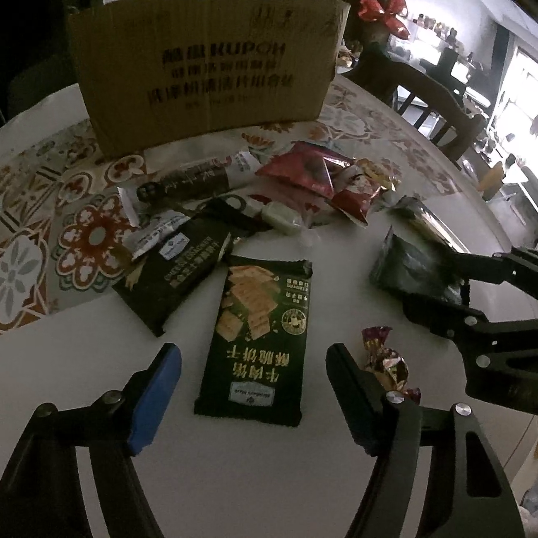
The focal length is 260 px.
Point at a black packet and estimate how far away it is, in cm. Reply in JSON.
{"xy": [157, 284], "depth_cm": 13.0}
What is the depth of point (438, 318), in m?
0.108
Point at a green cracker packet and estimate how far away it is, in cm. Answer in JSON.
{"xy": [253, 372], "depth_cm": 11.4}
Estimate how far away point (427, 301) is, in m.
0.116
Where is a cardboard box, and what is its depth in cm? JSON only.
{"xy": [269, 79], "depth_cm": 17.4}
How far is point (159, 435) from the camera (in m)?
0.106
